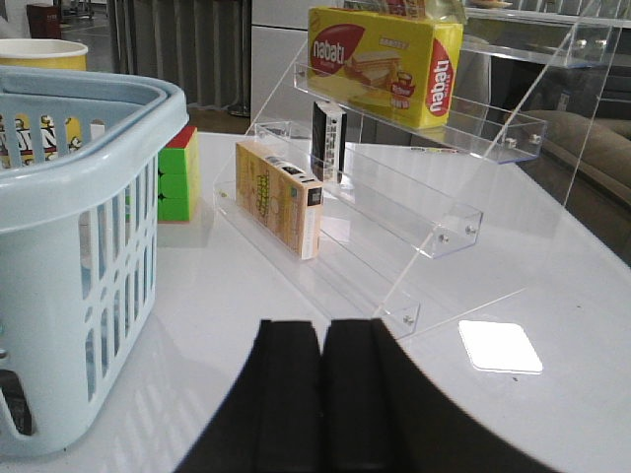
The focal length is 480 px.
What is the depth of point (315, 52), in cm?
55.5
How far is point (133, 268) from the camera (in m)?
0.33
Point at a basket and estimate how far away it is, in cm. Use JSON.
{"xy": [77, 211], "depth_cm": 19.9}
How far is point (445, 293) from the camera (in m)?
0.47
